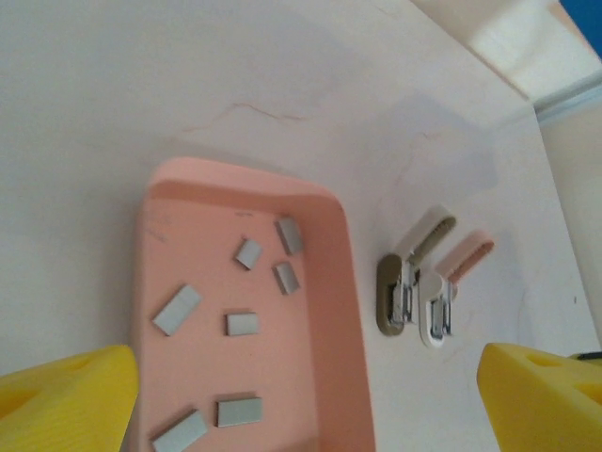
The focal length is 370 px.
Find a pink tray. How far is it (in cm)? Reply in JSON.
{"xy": [304, 363], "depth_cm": 24.7}
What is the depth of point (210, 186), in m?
0.213
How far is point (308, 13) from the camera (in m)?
0.363
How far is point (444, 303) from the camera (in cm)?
33.8
